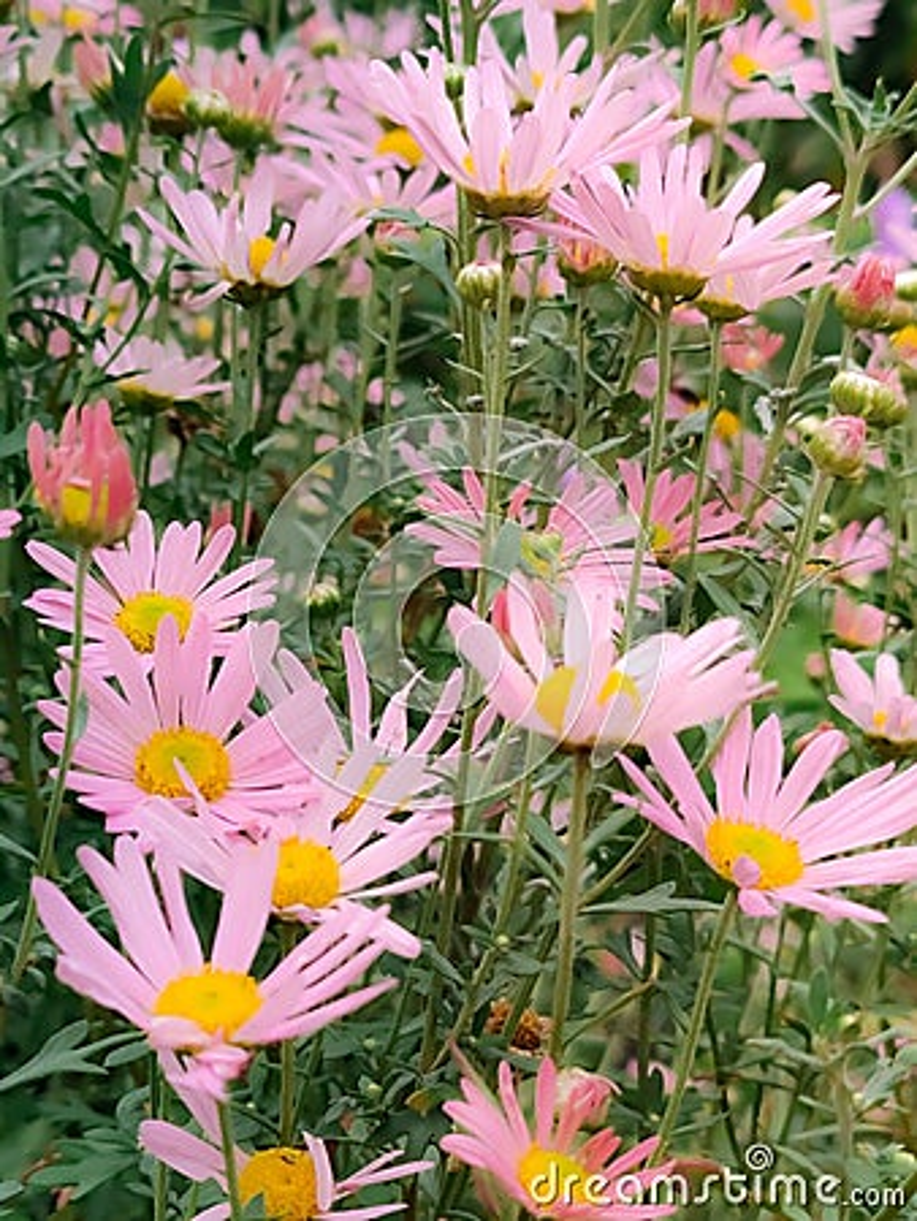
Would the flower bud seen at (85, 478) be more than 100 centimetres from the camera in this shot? no
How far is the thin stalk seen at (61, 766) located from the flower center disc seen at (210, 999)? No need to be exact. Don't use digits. six centimetres
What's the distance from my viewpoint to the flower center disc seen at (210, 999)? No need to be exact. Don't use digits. fifty-one centimetres
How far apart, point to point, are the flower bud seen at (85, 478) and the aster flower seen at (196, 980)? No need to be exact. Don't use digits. nine centimetres
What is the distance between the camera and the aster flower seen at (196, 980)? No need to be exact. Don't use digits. fifty-one centimetres
